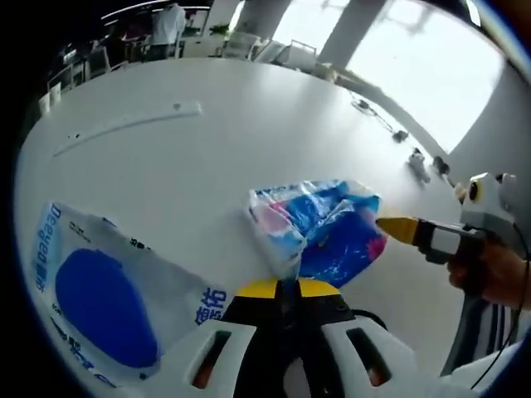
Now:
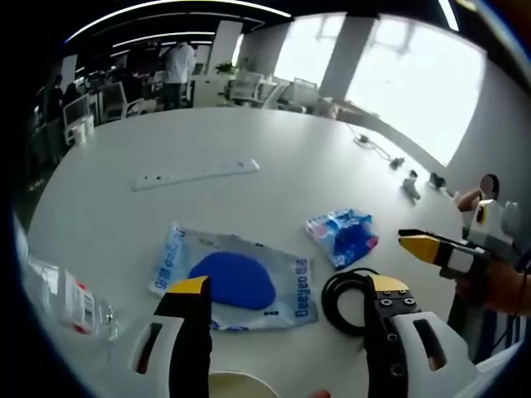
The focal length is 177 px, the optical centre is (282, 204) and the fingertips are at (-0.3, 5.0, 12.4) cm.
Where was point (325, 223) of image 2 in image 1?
[291, 202]
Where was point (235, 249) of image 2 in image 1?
[107, 246]
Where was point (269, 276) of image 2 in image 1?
[145, 309]
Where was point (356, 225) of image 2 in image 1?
[350, 215]
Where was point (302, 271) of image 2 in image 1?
[211, 318]
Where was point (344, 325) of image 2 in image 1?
out of view
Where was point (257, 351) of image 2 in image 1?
out of view
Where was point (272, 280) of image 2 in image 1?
[151, 320]
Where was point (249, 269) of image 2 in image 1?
[113, 288]
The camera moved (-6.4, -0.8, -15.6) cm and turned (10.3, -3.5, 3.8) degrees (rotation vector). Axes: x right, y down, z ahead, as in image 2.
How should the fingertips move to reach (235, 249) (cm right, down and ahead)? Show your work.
Match in image 1: (107, 246)
Lens distortion: too large to triangulate
Estimated depth ≈ 23.6 cm
Right of the camera ≈ -6.6 cm
Down from the camera ≈ 6.2 cm
Offset = (right, down, depth) − fingertips = (-6.6, 6.2, 23.6) − (-0.3, 5.0, 12.4) = (-6.3, 1.2, 11.2) cm
Between the fingers? no
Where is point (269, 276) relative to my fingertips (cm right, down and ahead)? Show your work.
Match in image 1: (145, 309)
Lens distortion: too large to triangulate
Estimated depth ≈ 22.3 cm
Right of the camera ≈ -1.8 cm
Down from the camera ≈ 9.6 cm
Offset = (right, down, depth) − fingertips = (-1.8, 9.6, 22.3) − (-0.3, 5.0, 12.4) = (-1.5, 4.6, 9.9) cm
Between the fingers? no
